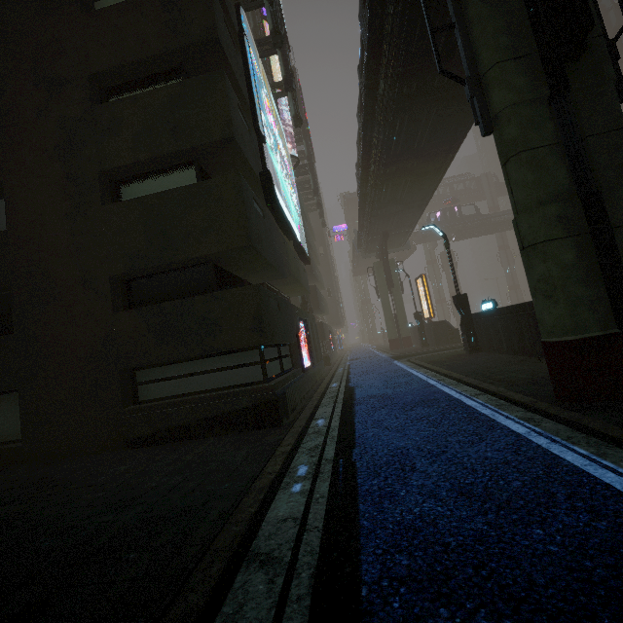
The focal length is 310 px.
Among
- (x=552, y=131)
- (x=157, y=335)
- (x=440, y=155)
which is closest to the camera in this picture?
(x=552, y=131)

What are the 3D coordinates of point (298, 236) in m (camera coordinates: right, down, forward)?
(-0.69, -3.98, 16.42)

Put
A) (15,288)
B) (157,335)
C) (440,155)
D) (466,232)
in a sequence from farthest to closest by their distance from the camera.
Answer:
(466,232)
(440,155)
(15,288)
(157,335)

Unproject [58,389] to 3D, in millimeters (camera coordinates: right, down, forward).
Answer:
(-6684, 2073, 8242)

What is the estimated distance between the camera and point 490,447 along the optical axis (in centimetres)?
428

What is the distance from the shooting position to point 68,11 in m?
9.28

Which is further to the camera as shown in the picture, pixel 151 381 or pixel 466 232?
pixel 466 232

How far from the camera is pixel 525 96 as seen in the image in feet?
19.3

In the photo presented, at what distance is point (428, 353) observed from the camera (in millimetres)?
19969

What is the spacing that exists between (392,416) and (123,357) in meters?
6.86

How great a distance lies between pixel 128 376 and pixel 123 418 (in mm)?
1102

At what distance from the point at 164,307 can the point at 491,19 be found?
9393 millimetres

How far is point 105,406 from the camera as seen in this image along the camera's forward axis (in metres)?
8.02

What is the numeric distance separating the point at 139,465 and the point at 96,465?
4.63 ft

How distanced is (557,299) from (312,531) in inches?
218

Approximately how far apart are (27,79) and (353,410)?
13450 mm

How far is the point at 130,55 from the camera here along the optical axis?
886 centimetres

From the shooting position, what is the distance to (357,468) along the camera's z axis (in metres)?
4.34

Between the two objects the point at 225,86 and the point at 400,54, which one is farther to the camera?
the point at 400,54

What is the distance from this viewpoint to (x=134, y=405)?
328 inches

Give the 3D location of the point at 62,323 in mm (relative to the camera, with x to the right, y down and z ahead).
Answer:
(-6706, 328, 8398)

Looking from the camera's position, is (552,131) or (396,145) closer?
(552,131)

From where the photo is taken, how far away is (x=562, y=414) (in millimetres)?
4984
